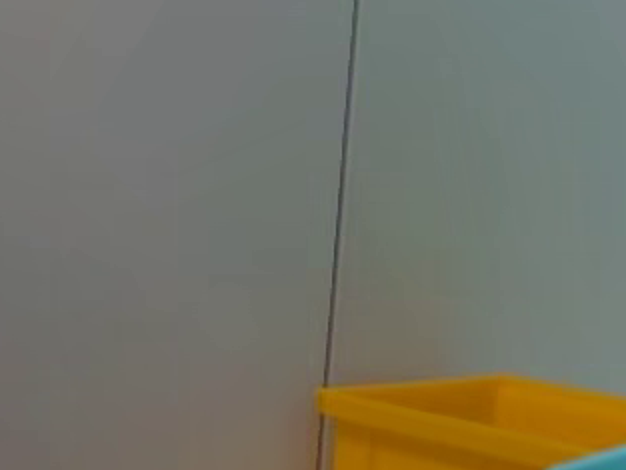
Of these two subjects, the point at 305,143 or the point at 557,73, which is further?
the point at 557,73

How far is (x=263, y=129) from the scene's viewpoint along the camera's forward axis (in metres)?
0.557

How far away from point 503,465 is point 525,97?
277 millimetres

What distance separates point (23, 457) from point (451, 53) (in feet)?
1.016

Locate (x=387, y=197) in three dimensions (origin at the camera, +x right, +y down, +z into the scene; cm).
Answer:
(3.8, -2.0, 62.3)

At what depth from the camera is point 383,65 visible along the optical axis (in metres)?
0.612

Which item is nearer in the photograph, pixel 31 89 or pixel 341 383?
pixel 31 89

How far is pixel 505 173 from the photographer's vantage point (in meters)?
0.697

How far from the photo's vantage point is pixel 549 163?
2.393ft

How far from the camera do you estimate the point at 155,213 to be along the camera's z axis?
0.517 metres

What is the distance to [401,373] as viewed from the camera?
0.643 metres

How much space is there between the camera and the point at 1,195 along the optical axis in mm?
466

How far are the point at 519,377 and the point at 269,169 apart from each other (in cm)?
19.6

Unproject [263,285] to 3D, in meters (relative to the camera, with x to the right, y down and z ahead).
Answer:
(-0.023, 0.023, 0.565)

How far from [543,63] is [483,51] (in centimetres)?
6.1

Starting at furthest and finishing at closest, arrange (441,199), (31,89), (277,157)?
(441,199) → (277,157) → (31,89)

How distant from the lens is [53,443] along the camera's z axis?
1.616 feet

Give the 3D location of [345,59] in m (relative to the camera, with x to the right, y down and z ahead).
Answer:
(0.015, -0.086, 0.592)

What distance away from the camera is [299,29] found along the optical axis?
56.8 centimetres

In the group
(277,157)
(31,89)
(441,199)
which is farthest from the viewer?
(441,199)

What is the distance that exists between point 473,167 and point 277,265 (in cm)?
15.6

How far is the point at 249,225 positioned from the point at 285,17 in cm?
9.7
